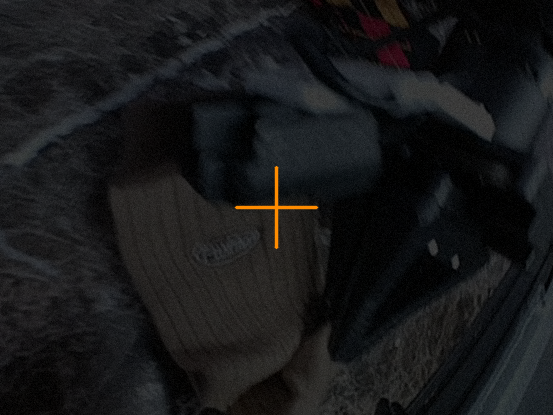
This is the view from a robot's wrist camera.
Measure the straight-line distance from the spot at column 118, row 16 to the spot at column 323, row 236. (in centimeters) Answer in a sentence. The distance of the spot at column 118, row 16 from the spot at column 323, row 236 is about 13.8 cm.
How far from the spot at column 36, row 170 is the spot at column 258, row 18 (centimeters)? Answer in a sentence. The estimated distance from the spot at column 36, row 170 to the spot at column 258, row 18 is 13.0 cm.
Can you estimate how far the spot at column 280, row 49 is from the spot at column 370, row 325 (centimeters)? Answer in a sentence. The 3D distance between the spot at column 370, row 325 and the spot at column 280, row 49 comes to 13.9 cm.
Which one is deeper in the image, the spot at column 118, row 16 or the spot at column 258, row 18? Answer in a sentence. Comparing the spot at column 118, row 16 and the spot at column 258, row 18, the more distant object is the spot at column 258, row 18.
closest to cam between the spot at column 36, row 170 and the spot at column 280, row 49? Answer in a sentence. Depth-wise, of the spot at column 36, row 170 and the spot at column 280, row 49, the nearer is the spot at column 36, row 170.
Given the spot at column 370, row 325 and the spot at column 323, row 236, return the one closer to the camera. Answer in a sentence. Comparing the spot at column 370, row 325 with the spot at column 323, row 236, the nearer to the camera is the spot at column 370, row 325.
